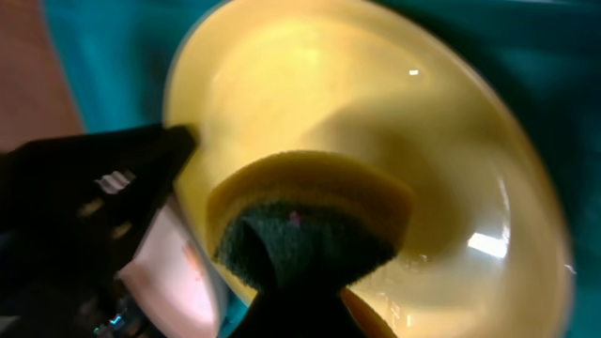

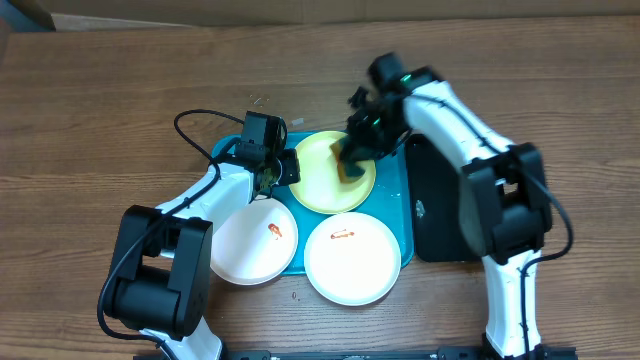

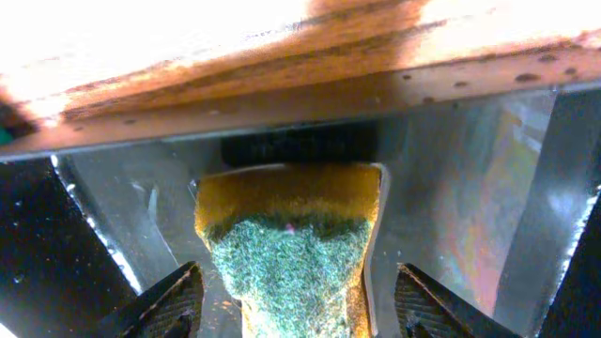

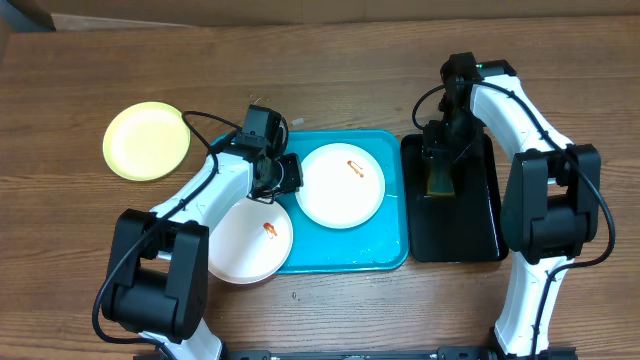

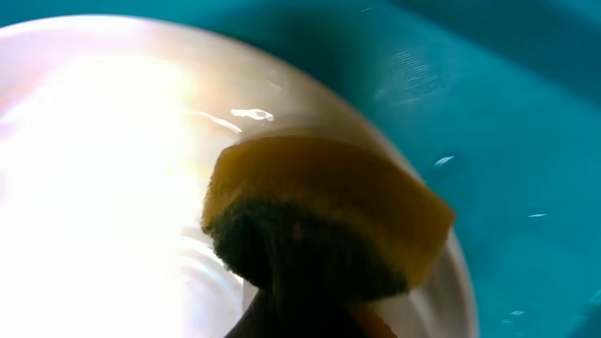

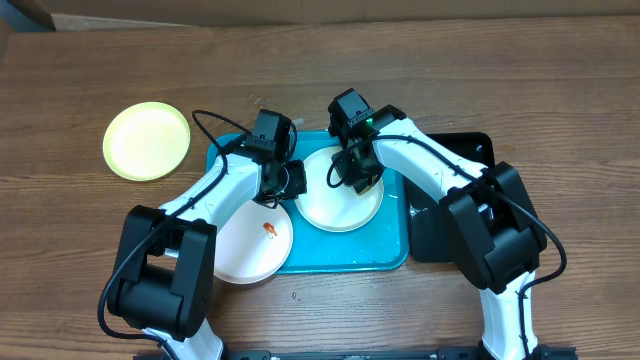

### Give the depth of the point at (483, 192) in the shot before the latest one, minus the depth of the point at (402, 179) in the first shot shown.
-0.9 in.

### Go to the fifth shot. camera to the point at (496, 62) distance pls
3.2 in.

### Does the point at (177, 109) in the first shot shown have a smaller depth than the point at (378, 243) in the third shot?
No.

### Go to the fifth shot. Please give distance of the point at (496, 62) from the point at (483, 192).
1.5 in.

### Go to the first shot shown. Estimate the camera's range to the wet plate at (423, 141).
4.1 in.

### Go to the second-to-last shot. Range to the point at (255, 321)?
2.4 in.

